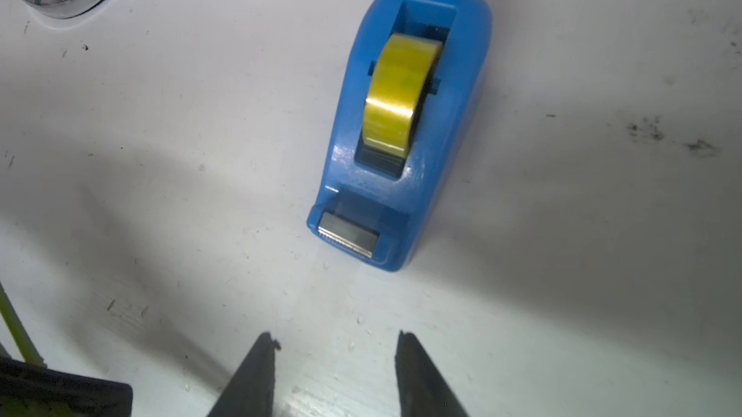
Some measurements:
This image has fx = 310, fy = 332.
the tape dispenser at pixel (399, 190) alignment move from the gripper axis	right by 2.6 cm, up by 2.0 cm
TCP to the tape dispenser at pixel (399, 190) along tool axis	5.6 cm
